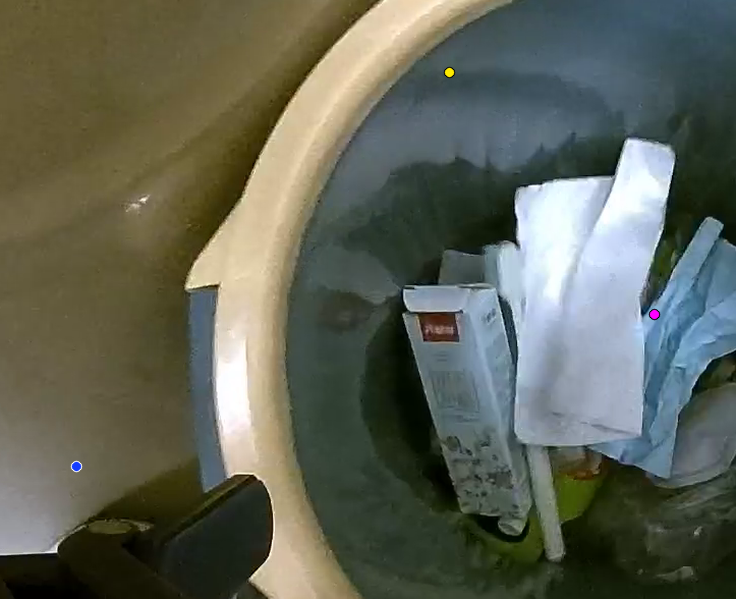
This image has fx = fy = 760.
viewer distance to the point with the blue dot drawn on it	25 cm
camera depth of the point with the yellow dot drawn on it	25 cm
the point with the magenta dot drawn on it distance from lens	39 cm
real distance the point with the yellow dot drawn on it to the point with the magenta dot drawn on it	21 cm
